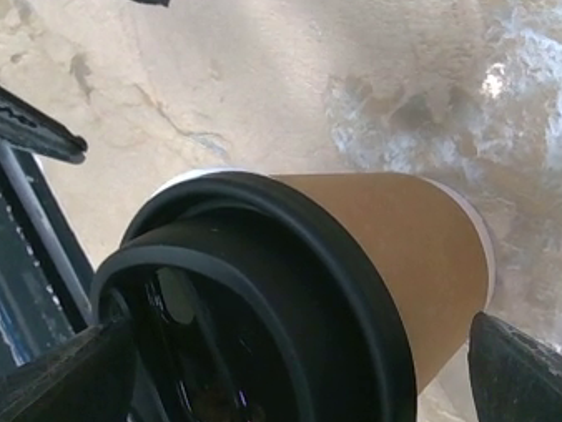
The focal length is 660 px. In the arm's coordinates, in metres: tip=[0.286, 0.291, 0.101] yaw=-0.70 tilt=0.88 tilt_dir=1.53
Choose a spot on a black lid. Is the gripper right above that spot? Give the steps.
Black lid: at (271, 414)
Spot straight below the gripper: (299, 329)
Error right in the picture ≈ 0.007 m (as if seen from straight overhead; perspective puts the point's pixel left of the landing spot)
Error up in the picture ≈ -0.011 m
Picture right, in the arm's axes = (cos(yaw), sin(yaw)) = (cos(-0.70), sin(-0.70)) = (0.765, -0.644)
Picture up, in the arm's axes = (-sin(yaw), cos(yaw)) = (0.644, 0.765)
Move = error right * picture right + error up * picture up = 0.007 * (0.765, -0.644) + (-0.011) * (0.644, 0.765) = (-0.002, -0.013) m
Goal = tip + move = (0.286, 0.291) + (-0.002, -0.013) = (0.284, 0.278) m
Length of the move = sqrt((-0.002)^2 + (-0.013)^2) = 0.013 m
Lined up (within 0.02 m)? 0.013 < 0.02, so yes
